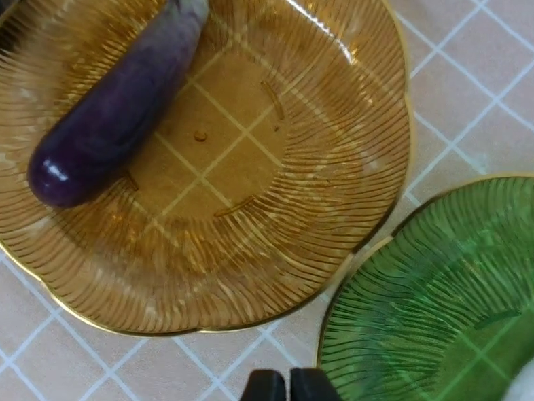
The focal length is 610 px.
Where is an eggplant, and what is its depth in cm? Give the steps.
Position in the image: (87, 147)
Edge pixels: (100, 79), (154, 128)
Apparent size = √((154 - 100)² + (128 - 79)²) = 73 px
Physical size ≈ 4.0 cm
Depth = focal length · physical size / apparent size = 610 · 4.0 / 73 = 33.4 cm
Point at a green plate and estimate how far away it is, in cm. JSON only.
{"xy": [422, 368], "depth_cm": 35.4}
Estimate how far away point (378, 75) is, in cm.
35.7
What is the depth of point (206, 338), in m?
0.361
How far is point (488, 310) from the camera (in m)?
0.358
